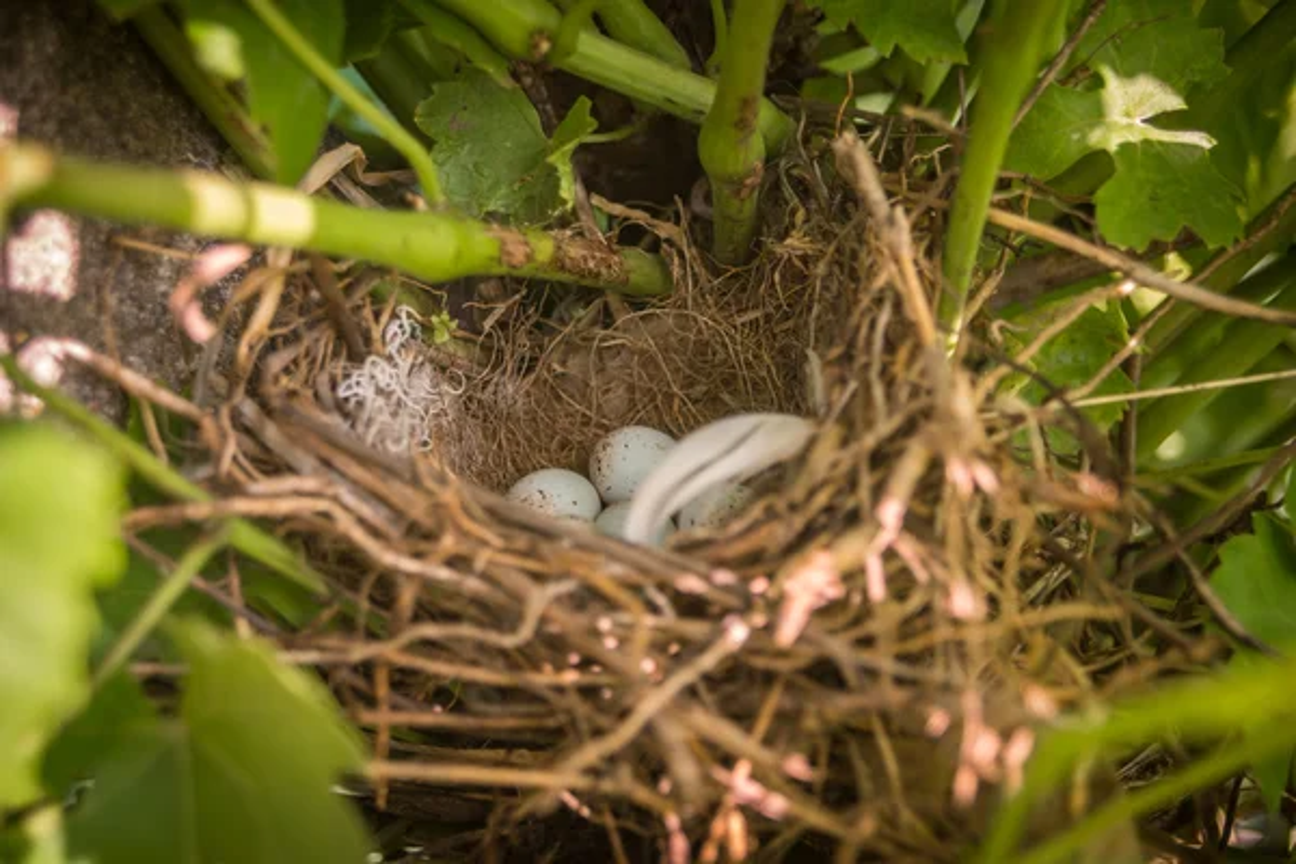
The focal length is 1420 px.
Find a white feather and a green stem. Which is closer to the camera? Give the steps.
White feather: pixel (713, 465), depth: about 24.7 cm
Green stem: pixel (158, 605), depth: about 21.3 cm
Depths: 21.3 < 24.7
Answer: green stem
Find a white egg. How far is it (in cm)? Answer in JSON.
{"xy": [558, 495], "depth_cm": 30.0}
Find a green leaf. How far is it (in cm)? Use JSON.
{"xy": [489, 150], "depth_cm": 29.7}
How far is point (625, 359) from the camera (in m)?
0.330
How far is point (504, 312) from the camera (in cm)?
32.6
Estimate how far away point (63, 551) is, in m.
0.185
